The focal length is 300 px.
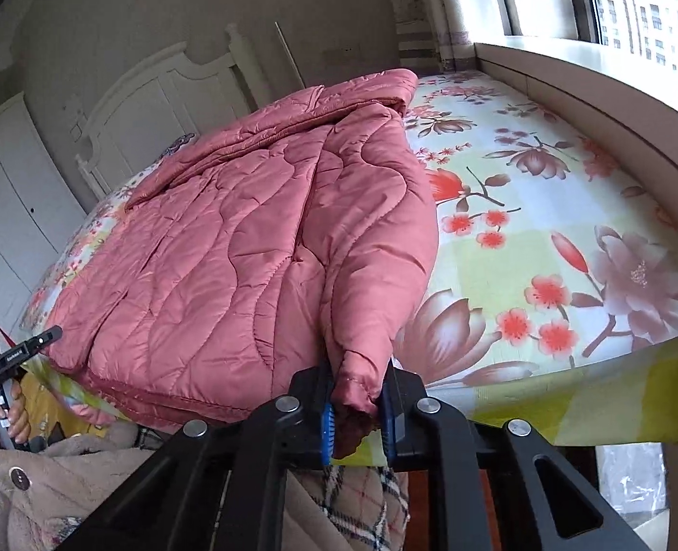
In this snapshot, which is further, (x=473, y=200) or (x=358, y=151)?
(x=358, y=151)

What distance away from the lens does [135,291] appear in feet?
0.710

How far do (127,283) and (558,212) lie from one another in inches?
14.00

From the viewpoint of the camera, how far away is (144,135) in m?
1.226

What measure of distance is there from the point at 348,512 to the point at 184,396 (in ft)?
0.603

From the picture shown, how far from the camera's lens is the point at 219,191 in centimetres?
29.6

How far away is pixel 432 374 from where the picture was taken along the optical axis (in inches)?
4.55

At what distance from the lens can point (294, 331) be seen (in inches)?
5.24

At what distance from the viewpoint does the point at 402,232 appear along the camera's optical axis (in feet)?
0.472

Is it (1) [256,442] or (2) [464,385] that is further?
(2) [464,385]

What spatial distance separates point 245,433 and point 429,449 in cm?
4.7

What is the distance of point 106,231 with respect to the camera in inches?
19.58

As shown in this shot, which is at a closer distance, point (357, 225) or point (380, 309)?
point (380, 309)

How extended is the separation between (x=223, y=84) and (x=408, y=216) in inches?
53.02

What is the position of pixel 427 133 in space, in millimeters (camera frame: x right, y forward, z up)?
(90, 274, 147)

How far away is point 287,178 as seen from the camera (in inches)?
9.88

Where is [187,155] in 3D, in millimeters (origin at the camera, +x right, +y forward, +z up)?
(-244, 404, 191)

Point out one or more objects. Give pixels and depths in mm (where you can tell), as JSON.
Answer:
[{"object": "floral sheet", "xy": [542, 227], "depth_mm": 145}, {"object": "window", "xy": [648, 11]}, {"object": "coat", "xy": [235, 266], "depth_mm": 183}, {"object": "wide sill", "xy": [605, 98]}]
